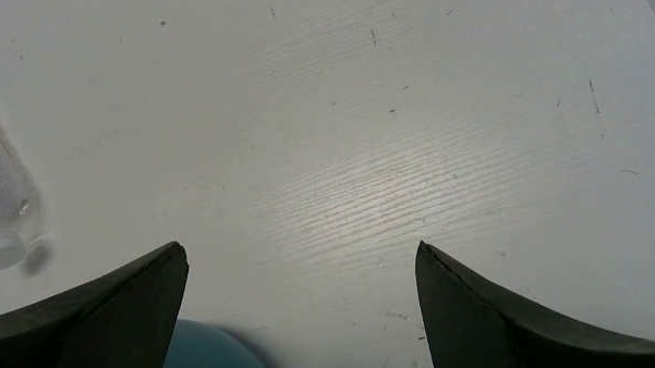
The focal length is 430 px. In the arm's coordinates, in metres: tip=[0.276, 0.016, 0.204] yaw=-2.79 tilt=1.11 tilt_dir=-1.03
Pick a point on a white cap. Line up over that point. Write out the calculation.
White cap: at (2, 250)
Where the gripper would land: (397, 272)
Gap right in the image ≈ -0.372 m
Gap up in the image ≈ 0.018 m
Image right, in the arm's axes = (cos(yaw), sin(yaw)) = (cos(-2.79), sin(-2.79)) = (-0.939, -0.344)
Image up, in the arm's axes = (-sin(yaw), cos(yaw)) = (0.344, -0.939)
Move = gap right × image right + gap up × image up = -0.372 × (-0.939, -0.344) + 0.018 × (0.344, -0.939) = (0.355, 0.111) m
Target = tip + move = (0.276, 0.016) + (0.355, 0.111) = (0.631, 0.127) m
Distance to move = √(0.355² + 0.111²) = 0.372 m
Lined up already (within 0.02 m)? 0.372 ≥ 0.02, so no
